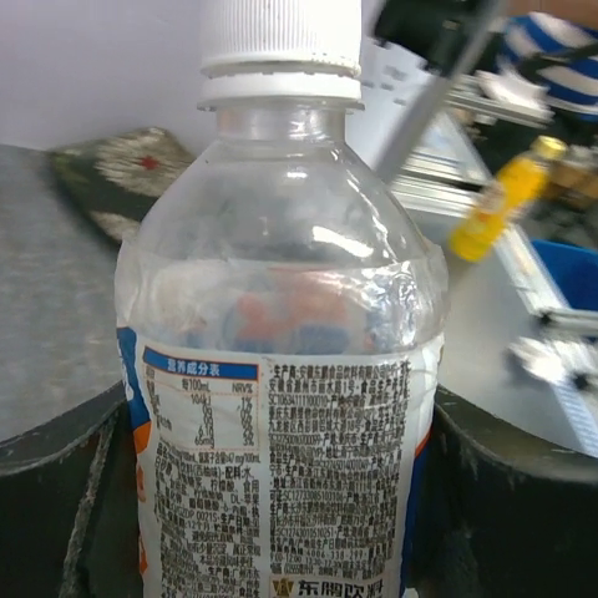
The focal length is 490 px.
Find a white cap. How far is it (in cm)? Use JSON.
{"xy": [272, 49], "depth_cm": 7.8}
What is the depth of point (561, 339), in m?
0.767
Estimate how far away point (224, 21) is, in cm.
8.0
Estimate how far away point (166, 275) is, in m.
0.081
